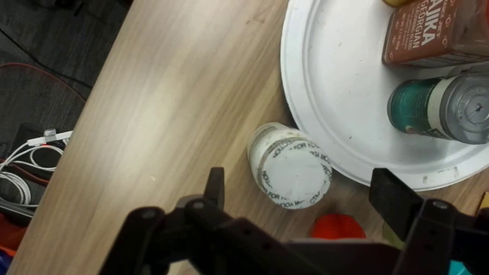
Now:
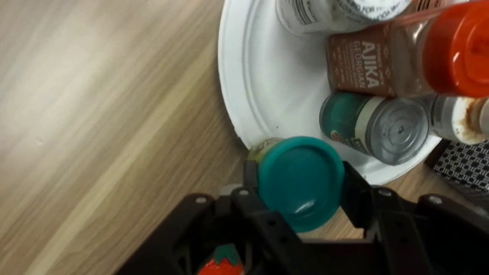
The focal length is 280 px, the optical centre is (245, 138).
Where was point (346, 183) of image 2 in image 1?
on the gripper
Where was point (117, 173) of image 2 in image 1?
hidden
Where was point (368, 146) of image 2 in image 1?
[448, 133]
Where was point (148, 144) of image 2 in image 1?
[235, 168]
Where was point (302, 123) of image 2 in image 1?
[372, 124]
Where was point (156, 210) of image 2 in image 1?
hidden
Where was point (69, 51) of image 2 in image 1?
[166, 104]
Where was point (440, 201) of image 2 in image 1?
on the gripper
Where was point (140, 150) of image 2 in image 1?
[229, 174]
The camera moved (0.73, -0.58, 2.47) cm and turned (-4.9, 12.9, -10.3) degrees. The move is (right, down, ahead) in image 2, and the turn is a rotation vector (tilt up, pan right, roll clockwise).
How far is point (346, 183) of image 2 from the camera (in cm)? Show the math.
Same point in image 1: it moves with the camera, so can't triangulate
Depth: about 14.9 cm
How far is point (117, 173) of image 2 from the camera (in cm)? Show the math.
Same point in image 1: hidden, so can't triangulate
Depth: about 20.4 cm
